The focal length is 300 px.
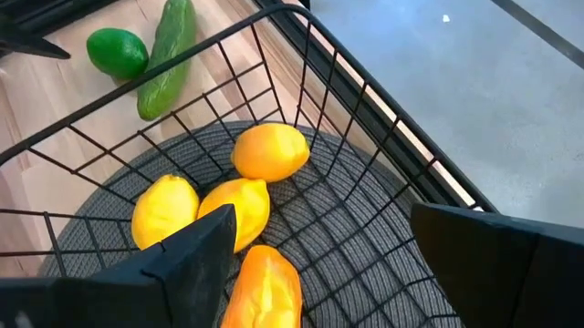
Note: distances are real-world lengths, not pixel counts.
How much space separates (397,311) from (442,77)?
135.0 cm

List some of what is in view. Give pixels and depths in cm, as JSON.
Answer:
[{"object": "rounder yellow-orange fruit", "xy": [269, 149], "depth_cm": 24.6}, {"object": "mango", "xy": [265, 287], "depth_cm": 20.1}]

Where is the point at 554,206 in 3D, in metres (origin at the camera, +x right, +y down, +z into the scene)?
(0.951, 0.156, 1.090)

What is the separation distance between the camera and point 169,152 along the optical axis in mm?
311

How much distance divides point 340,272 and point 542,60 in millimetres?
1629

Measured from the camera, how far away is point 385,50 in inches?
56.22

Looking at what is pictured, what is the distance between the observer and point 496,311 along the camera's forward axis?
0.224 feet

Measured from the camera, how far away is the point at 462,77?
4.382ft

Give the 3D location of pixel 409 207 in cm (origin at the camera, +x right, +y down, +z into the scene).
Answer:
(10.0, 3.9, 26.7)

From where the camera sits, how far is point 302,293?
0.810 ft

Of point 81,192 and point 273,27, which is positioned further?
point 273,27

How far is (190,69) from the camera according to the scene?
35.3 cm

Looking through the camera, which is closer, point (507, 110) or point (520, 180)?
point (520, 180)

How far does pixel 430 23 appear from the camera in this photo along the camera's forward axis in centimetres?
147.4

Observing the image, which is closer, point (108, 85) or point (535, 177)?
point (108, 85)

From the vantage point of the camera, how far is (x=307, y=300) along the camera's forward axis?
244mm

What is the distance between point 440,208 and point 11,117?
0.461 metres

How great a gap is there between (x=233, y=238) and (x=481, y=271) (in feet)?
0.239
